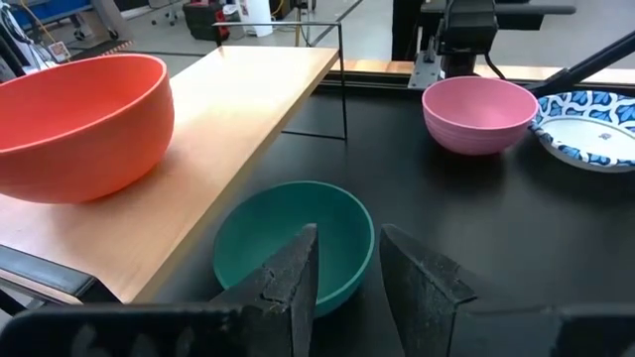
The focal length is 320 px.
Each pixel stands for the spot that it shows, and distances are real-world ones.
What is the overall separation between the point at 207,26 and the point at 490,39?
3652 mm

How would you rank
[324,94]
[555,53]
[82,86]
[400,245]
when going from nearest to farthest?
1. [400,245]
2. [82,86]
3. [324,94]
4. [555,53]

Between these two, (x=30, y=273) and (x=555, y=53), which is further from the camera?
(x=555, y=53)

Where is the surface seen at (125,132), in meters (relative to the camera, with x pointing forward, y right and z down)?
(0.202, -0.123, -0.031)

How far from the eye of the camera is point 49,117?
0.266 metres

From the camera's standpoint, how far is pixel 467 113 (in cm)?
50.2

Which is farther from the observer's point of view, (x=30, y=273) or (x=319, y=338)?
(x=319, y=338)

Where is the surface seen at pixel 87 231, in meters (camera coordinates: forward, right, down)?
(0.218, -0.159, 0.034)

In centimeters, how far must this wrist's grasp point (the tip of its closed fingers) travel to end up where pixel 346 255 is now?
22.9

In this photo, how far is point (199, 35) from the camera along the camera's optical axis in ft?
11.815

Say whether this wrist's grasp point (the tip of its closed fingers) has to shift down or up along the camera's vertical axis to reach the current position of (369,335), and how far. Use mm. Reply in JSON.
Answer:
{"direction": "down", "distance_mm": 123}

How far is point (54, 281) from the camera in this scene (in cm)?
15.0

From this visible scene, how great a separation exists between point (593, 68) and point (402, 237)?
59.8cm

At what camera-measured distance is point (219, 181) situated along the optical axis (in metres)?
0.244

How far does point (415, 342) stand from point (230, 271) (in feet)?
0.845

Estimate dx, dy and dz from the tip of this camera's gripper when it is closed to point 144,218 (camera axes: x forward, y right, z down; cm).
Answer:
(11.2, -13.2, 0.7)

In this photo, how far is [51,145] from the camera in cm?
16.9

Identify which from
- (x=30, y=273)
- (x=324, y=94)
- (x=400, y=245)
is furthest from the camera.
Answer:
(x=324, y=94)

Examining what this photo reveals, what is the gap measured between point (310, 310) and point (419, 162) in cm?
41.5

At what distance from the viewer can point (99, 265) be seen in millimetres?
195

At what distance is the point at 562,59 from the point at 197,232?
10.091 feet

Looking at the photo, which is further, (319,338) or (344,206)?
(344,206)

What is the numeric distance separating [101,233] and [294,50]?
34.1cm

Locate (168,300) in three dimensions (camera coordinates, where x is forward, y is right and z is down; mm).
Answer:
(341, -163, 128)

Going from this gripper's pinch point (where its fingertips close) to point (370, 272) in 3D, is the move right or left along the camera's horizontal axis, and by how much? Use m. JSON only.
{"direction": "right", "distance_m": 0.044}

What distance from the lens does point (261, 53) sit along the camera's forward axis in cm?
45.3

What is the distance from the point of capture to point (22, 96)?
25.3 centimetres
